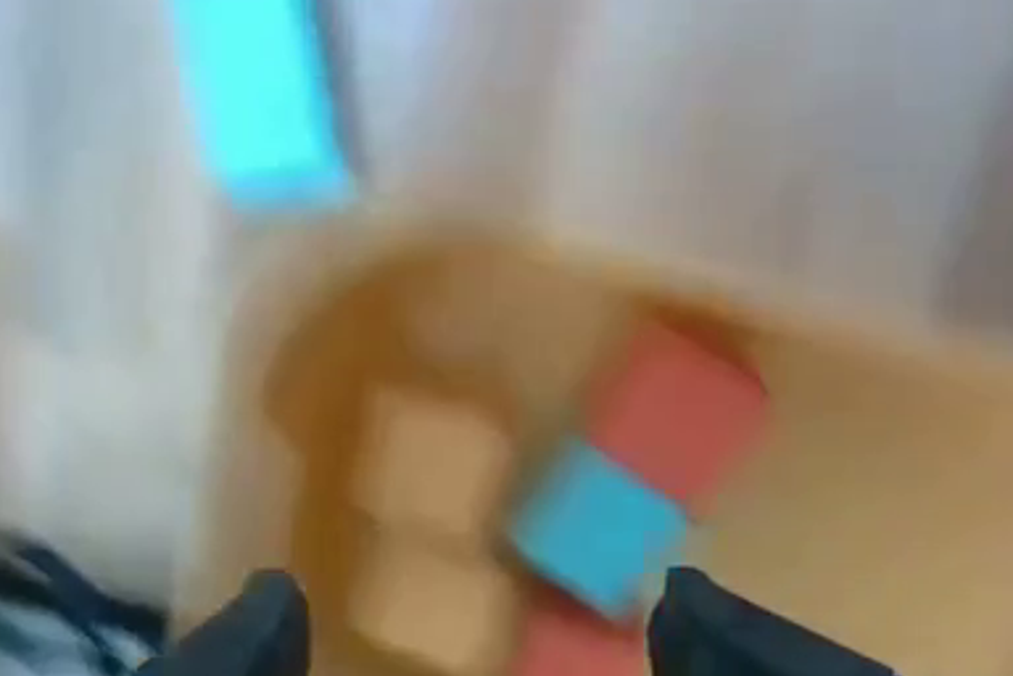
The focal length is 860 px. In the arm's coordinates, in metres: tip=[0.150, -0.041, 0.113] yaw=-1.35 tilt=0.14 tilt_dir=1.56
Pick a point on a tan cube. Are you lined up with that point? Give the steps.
Tan cube: at (433, 444)
Spot straight below the gripper: (503, 392)
Error right in the image ≈ -0.017 m
Error up in the image ≈ -0.014 m
Image right, in the arm's axes = (cos(yaw), sin(yaw)) = (cos(-1.35), sin(-1.35)) = (0.219, -0.976)
Image up, in the arm's axes = (-sin(yaw), cos(yaw)) = (0.976, 0.219)
Move = error right × image right + error up × image up = -0.017 × (0.219, -0.976) + (-0.014) × (0.976, 0.219) = (-0.017, 0.014) m
Goal = tip + move = (0.150, -0.041) + (-0.017, 0.014) = (0.133, -0.027) m
Distance to move = √((-0.017)² + 0.014²) = 0.022 m
Lined up (within 0.02 m)? 0.022 ≥ 0.02, so no
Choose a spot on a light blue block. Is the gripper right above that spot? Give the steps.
Light blue block: at (597, 526)
Spot straight below the gripper: (503, 392)
Error right in the image ≈ 0.023 m
Error up in the image ≈ -0.024 m
Image right, in the arm's axes = (cos(yaw), sin(yaw)) = (cos(-1.35), sin(-1.35)) = (0.219, -0.976)
Image up, in the arm's axes = (-sin(yaw), cos(yaw)) = (0.976, 0.219)
Move = error right × image right + error up × image up = 0.023 × (0.219, -0.976) + (-0.024) × (0.976, 0.219) = (-0.018, -0.028) m
Goal = tip + move = (0.150, -0.041) + (-0.018, -0.028) = (0.132, -0.069) m
Distance to move = √((-0.018)² + (-0.028)²) = 0.033 m
Lined up (within 0.02 m)? 0.033 ≥ 0.02, so no
